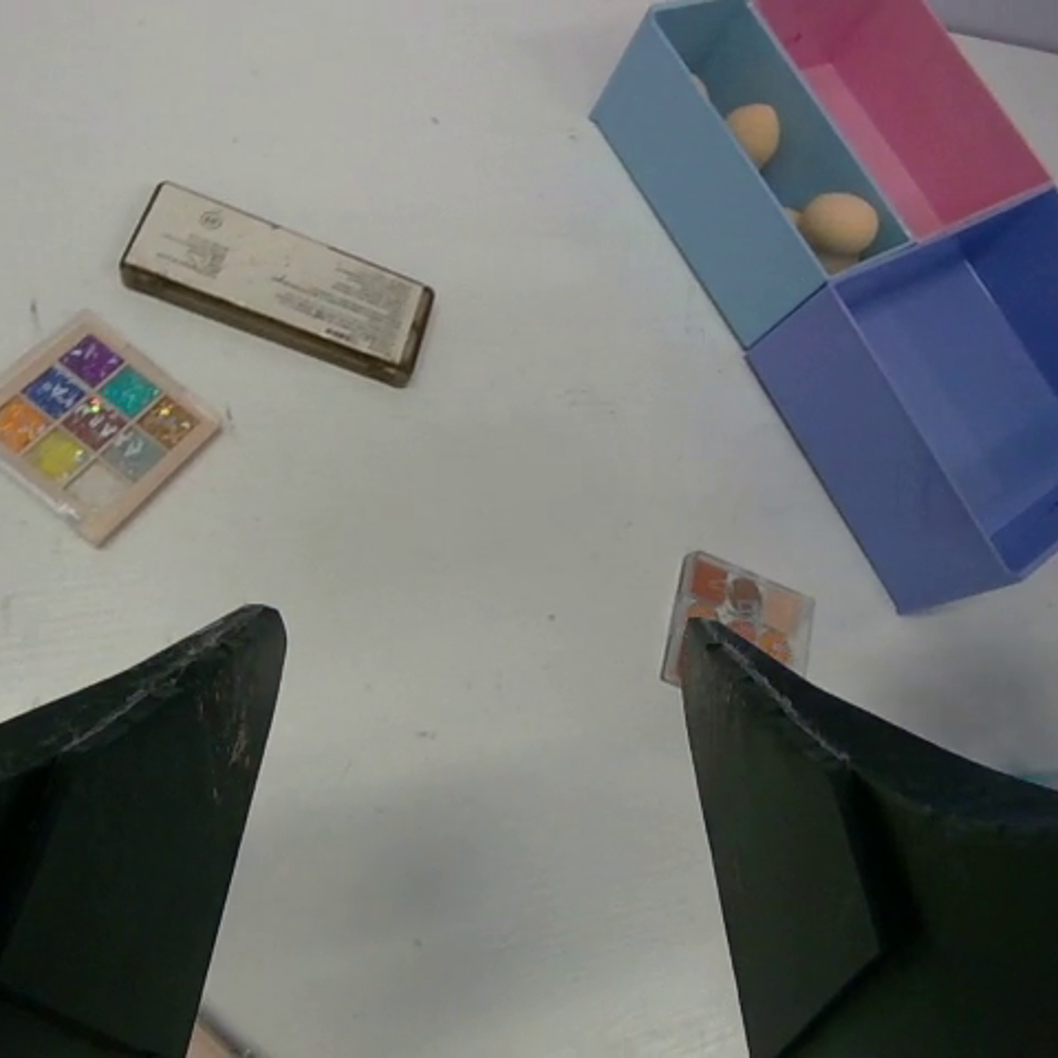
Q1. how far away is the small square palette seen at <87, 424> from the camera in this shot
I need it in mm.
A1. 336 millimeters

Q2. need width of the small square palette seen at <87, 424>
I need it in mm.
A2. 71 millimeters

